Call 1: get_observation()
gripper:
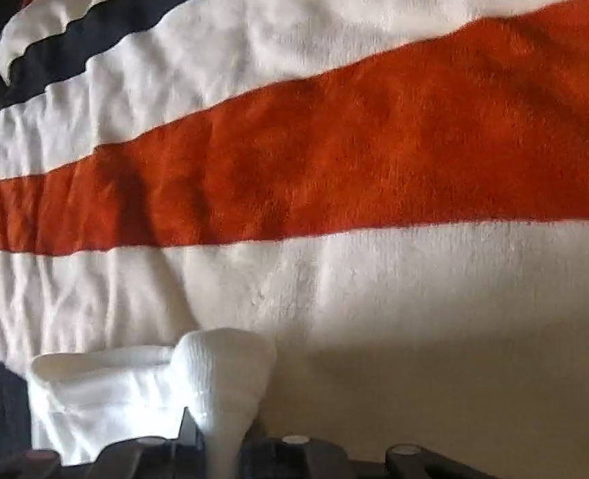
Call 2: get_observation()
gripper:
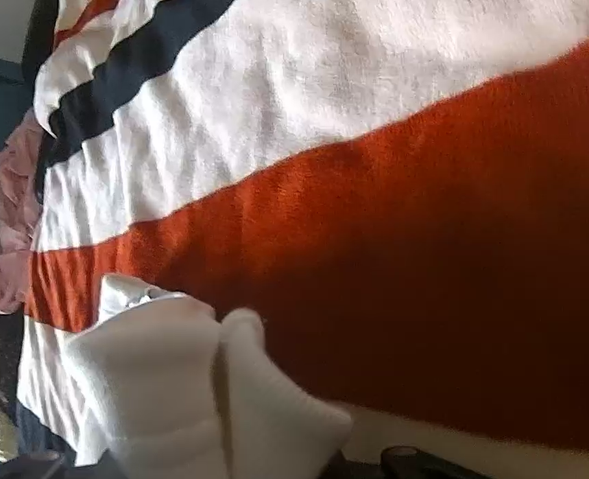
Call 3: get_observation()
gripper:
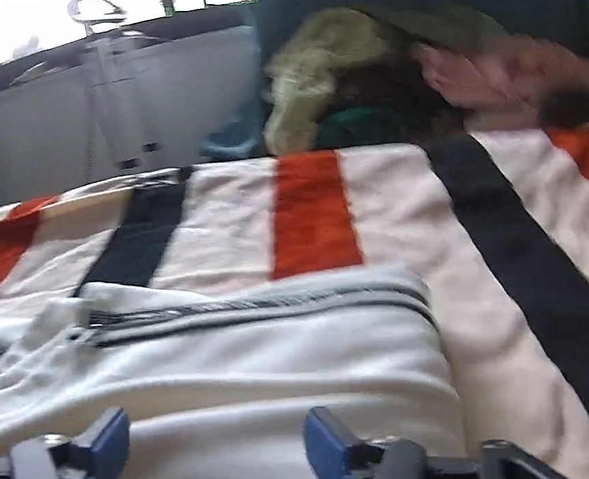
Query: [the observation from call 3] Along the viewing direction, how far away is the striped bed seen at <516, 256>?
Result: The depth is 17.9 inches.
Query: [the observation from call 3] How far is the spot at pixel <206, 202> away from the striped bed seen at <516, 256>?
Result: It comes to 15.3 inches.
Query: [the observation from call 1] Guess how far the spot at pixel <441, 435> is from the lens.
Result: About 5.6 inches.
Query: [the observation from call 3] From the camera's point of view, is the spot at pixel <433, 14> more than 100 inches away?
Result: No
